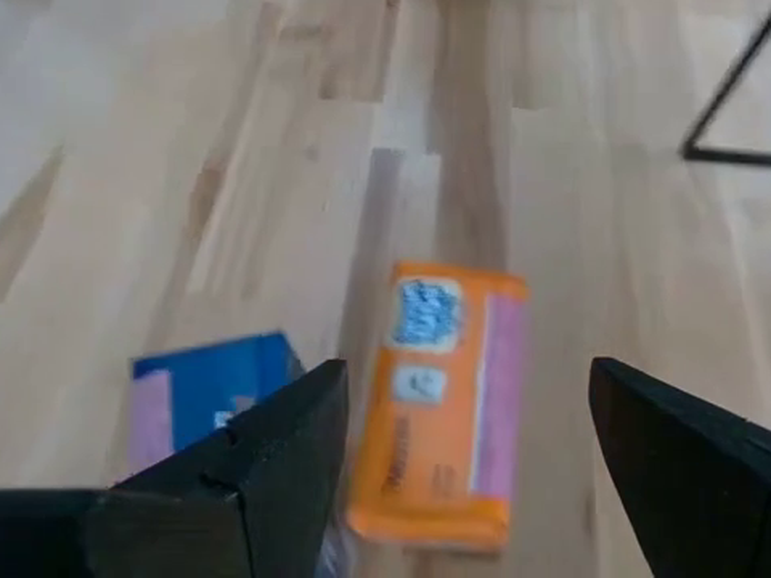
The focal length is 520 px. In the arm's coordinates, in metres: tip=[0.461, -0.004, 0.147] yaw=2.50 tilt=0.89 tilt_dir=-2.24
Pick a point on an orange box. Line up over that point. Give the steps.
Orange box: pixel (432, 402)
Spot straight below the gripper: (464, 413)
Offset right in the image ≈ -0.009 m
Offset up in the image ≈ 0.003 m
Image right, in the arm's axes = (cos(yaw), sin(yaw)) = (cos(2.50), sin(2.50)) = (-0.801, 0.598)
Image up, in the arm's axes = (-sin(yaw), cos(yaw)) = (-0.598, -0.801)
Move = offset right * image right + offset up * image up = -0.009 * (-0.801, 0.598) + 0.003 * (-0.598, -0.801) = (0.005, -0.008) m
Goal = tip + move = (0.461, -0.004) + (0.005, -0.008) = (0.466, -0.012) m
Length of the move = sqrt(0.005^2 + (-0.008)^2) = 0.009 m
Already lined up (within 0.02 m)? 0.009 < 0.02, so yes
